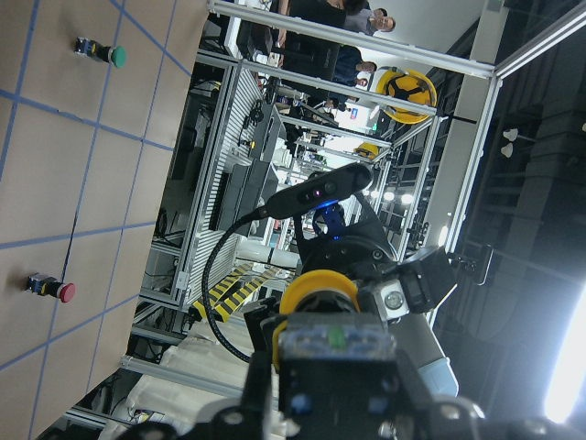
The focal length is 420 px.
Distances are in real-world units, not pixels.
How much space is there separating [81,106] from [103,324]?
630 mm

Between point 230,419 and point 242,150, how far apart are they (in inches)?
92.54

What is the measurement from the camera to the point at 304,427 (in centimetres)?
10.7

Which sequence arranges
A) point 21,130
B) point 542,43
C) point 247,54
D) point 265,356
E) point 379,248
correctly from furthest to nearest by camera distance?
1. point 247,54
2. point 542,43
3. point 21,130
4. point 379,248
5. point 265,356

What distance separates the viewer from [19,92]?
64.9 centimetres

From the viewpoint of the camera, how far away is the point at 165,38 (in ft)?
3.584

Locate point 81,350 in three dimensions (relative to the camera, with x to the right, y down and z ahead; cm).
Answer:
(-54.5, 32.7, 107.8)

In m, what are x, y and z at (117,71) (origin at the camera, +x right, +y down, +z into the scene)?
(-0.382, -0.324, 0.911)

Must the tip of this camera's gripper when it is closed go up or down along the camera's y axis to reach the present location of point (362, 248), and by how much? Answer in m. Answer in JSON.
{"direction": "up", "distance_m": 0.039}

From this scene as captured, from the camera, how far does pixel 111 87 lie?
2.960 feet

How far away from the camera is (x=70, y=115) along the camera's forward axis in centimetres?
78.8

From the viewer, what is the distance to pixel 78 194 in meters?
0.886

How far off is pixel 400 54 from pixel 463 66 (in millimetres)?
203

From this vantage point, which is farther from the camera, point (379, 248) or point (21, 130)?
point (21, 130)

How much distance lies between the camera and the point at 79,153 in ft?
2.792

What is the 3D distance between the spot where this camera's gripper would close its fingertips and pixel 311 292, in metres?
0.049

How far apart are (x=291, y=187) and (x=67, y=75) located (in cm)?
63.2

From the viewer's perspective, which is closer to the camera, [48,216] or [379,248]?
[379,248]

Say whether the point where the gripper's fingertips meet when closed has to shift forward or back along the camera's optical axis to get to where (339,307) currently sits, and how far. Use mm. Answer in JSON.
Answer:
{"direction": "forward", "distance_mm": 32}

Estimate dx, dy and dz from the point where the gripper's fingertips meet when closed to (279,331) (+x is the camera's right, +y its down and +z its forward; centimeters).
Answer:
(-1.8, -1.6, 0.2)

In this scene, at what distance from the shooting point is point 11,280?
74.5 cm

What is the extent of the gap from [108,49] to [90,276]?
538mm

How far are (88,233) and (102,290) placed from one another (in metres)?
0.213

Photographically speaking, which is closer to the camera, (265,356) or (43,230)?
(265,356)

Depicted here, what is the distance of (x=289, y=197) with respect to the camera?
1.046 feet

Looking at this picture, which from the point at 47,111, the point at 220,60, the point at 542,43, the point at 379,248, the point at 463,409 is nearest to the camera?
the point at 463,409

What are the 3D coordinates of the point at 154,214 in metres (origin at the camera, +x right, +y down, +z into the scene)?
(-0.445, -0.022, 1.338)
